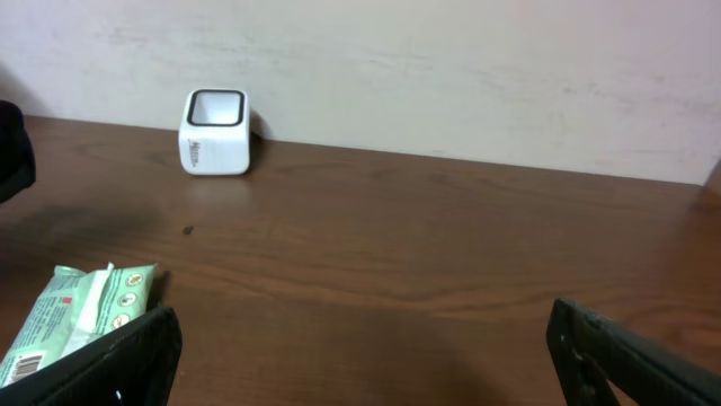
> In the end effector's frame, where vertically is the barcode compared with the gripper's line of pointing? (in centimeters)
down by 11.6
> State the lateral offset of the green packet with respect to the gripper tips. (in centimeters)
left by 19.5
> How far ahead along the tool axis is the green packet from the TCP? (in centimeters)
13.7
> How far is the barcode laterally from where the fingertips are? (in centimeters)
left by 20.6
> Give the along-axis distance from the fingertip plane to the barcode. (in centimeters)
9.1
